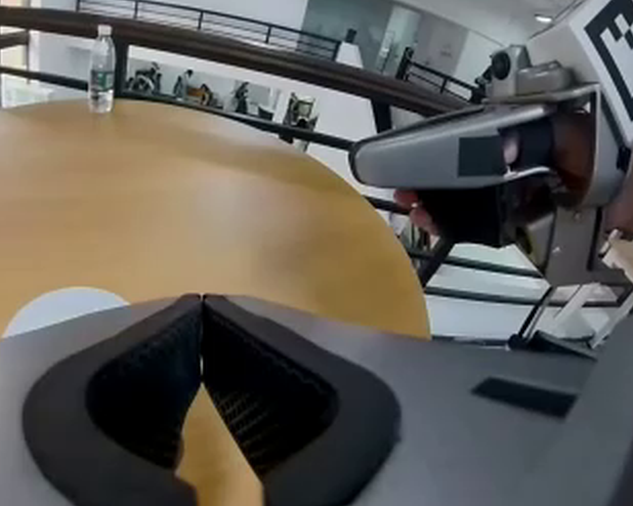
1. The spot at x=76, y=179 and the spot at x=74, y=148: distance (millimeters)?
They're about 112mm apart.
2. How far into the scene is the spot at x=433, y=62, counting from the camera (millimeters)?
Looks like 6569mm.
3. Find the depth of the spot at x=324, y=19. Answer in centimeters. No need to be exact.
535cm.
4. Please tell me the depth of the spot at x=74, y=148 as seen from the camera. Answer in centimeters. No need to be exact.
It's roughly 45cm from the lens.
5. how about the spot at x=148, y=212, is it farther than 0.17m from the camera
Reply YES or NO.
YES.
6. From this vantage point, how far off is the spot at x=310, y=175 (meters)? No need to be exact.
It's 0.72m away.
